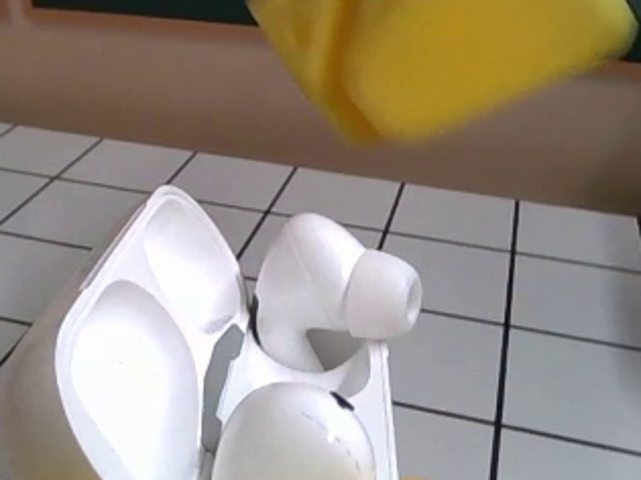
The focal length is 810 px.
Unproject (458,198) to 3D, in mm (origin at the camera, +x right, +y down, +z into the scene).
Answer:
(120, -37, 714)

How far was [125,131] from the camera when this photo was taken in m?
0.85

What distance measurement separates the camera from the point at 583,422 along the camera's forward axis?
476 millimetres

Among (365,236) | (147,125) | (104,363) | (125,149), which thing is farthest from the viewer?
(147,125)

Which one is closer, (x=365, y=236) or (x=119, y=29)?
(x=365, y=236)

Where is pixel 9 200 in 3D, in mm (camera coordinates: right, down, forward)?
(-267, -34, 671)

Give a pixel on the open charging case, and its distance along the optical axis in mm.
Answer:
(106,417), 69 mm

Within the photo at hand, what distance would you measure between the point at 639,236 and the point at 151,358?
2.129 feet

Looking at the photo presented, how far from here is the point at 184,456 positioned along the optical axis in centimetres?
7.5

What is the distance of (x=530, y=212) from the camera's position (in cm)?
69.7

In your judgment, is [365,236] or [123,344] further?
[365,236]

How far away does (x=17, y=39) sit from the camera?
0.83 m

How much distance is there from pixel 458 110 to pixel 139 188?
0.61m

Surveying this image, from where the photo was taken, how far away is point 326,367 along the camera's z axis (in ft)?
0.34

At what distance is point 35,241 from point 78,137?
204 mm

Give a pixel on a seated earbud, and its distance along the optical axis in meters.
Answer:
(279, 474), 0.071 meters

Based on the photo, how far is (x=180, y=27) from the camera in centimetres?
78.1

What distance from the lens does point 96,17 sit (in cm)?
79.5

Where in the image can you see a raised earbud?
(336, 297)

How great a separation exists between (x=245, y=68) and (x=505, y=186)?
276 mm
